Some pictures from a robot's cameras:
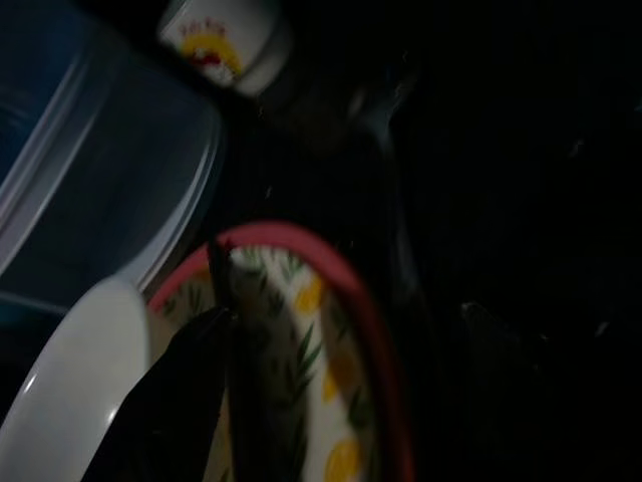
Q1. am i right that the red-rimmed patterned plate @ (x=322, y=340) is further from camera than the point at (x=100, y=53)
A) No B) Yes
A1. A

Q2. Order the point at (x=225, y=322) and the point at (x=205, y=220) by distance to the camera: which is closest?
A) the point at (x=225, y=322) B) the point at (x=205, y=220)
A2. A

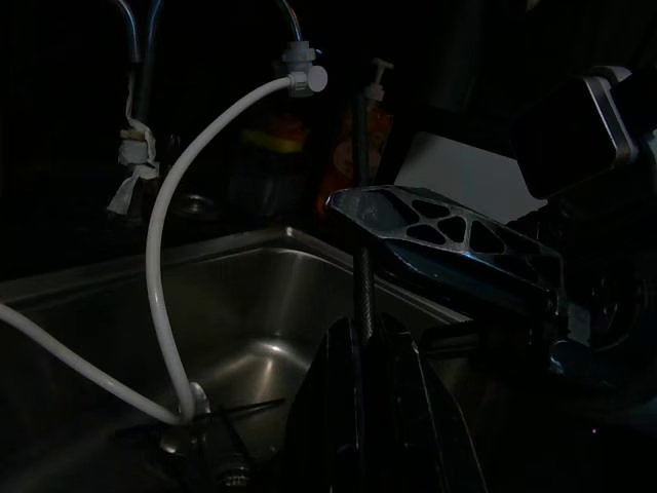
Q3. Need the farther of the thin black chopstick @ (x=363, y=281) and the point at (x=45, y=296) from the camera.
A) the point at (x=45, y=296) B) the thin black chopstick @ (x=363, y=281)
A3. A

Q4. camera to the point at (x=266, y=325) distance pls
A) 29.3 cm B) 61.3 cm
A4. B

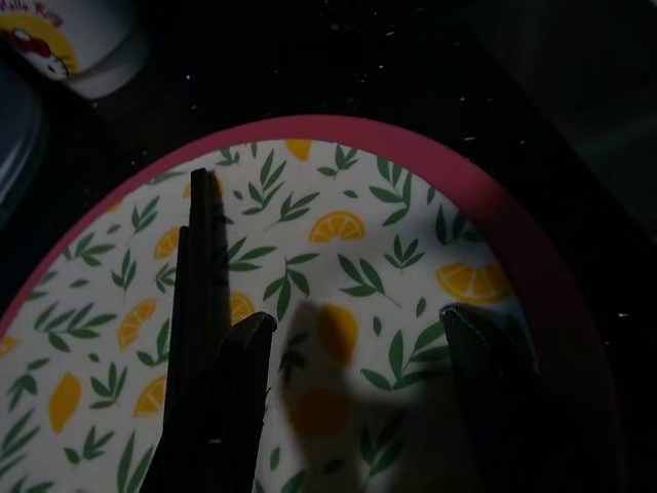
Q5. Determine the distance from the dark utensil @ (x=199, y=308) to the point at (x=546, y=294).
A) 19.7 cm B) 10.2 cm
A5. B

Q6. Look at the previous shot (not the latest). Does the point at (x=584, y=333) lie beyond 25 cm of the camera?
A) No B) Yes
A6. A

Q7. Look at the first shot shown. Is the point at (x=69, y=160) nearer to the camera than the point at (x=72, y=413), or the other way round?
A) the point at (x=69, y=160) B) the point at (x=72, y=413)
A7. B

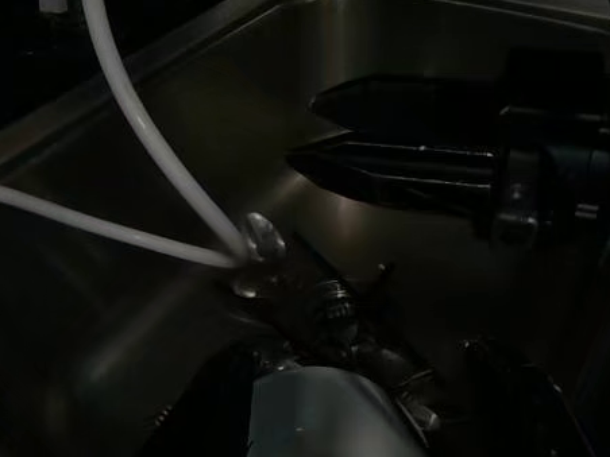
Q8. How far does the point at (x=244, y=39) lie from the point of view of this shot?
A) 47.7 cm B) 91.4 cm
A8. A

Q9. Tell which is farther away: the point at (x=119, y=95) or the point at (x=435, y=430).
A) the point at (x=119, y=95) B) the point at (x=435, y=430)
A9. B

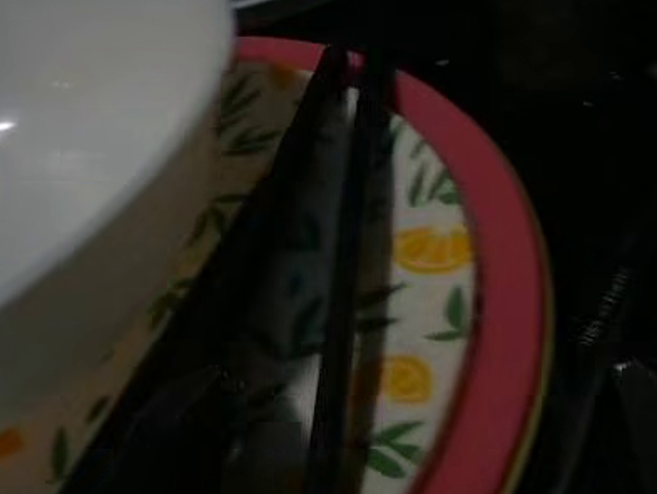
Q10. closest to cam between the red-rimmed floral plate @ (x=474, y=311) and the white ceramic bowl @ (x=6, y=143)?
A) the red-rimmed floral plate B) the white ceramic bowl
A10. A

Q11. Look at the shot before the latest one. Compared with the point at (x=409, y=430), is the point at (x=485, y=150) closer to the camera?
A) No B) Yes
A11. B

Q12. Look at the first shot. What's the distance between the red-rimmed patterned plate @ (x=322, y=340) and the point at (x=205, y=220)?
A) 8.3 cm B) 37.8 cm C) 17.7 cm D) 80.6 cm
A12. C

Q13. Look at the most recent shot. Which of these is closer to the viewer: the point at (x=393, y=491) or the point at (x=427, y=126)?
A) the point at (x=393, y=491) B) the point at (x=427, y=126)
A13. A

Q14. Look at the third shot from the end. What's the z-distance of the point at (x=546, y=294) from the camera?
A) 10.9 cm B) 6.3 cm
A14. A

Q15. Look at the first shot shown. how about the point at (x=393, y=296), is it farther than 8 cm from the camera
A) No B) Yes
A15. B

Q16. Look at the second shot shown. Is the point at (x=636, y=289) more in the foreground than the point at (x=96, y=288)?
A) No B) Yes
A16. B

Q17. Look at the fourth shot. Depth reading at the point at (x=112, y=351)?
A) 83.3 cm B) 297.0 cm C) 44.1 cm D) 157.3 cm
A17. C

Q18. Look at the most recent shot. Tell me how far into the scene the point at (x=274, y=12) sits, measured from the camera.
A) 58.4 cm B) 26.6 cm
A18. B

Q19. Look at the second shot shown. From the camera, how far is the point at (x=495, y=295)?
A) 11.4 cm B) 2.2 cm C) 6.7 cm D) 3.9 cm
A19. A

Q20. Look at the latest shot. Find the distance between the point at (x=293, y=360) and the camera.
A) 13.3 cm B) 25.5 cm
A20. A

